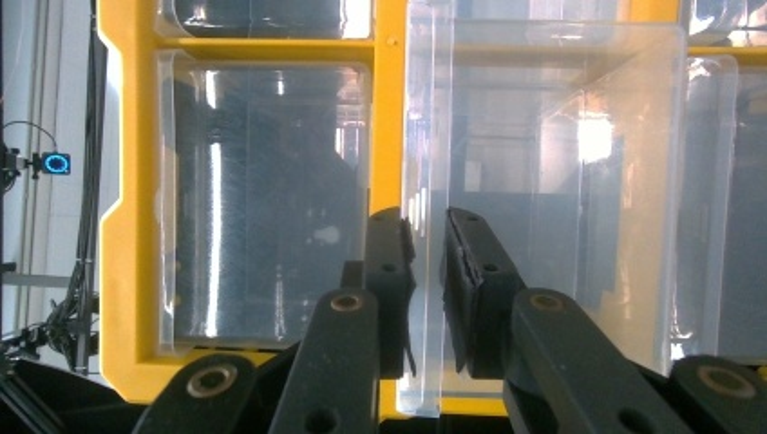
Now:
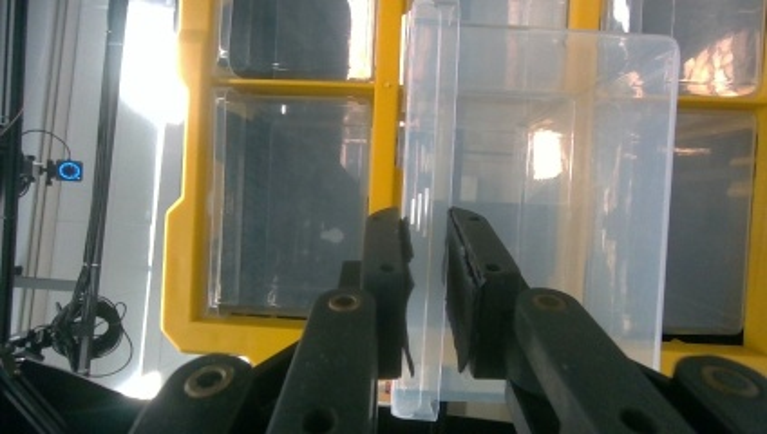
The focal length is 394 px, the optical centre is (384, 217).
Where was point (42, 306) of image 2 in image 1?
[38, 303]
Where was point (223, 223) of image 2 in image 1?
[179, 231]
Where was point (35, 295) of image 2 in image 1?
[30, 292]
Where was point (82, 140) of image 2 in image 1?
[69, 131]
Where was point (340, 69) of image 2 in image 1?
[330, 22]
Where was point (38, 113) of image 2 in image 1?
[24, 104]
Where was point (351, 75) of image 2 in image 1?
[344, 32]
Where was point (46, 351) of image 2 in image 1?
[41, 350]
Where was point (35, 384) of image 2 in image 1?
[30, 384]
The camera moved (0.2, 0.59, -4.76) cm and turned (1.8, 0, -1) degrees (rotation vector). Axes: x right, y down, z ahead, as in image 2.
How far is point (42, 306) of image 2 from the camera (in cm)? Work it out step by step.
Same point in image 1: (38, 303)
Lens distortion: small
Without the rotation = (38, 303) rotated by (-1.8, 0, 1) degrees = (34, 310)
Disparity in x = 34 - 42 = -8 px, too small to triangulate
Estimated depth: about 163.8 cm
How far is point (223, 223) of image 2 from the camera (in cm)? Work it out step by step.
Same point in image 1: (179, 231)
Lens distortion: small
Without the rotation = (179, 231) rotated by (-1.8, 0, 1) degrees = (178, 240)
Disparity in x = 178 - 223 = -45 px
Pixels from centre = 178 - 384 = -206 px
Depth = (focal length * move right - pixels from centre * move ahead) / disparity = (394 * 0.2 - (-206) * (-4.76)) / (-45) = (78.8 - 980.56) / (-45) = -901.76 / (-45) = 20.0 cm
